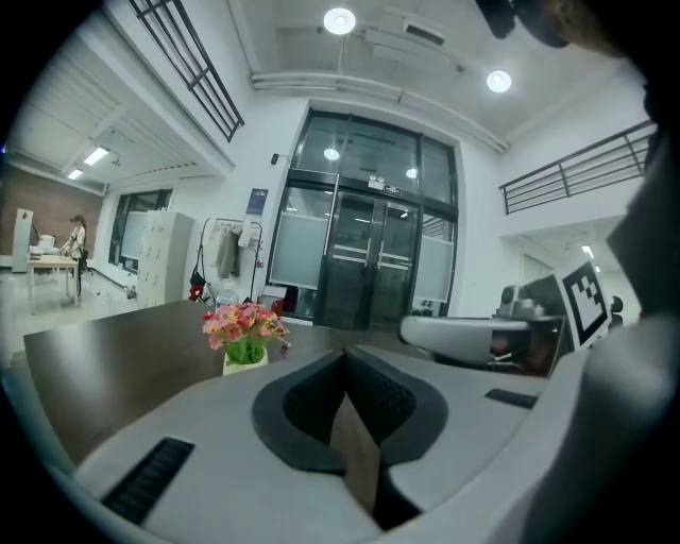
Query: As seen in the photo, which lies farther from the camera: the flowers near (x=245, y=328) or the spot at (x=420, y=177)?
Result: The spot at (x=420, y=177)
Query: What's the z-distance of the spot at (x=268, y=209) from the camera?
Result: 2.3 m
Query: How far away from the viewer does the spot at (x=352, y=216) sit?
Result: 2.8 m
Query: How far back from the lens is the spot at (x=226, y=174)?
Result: 2.2 m
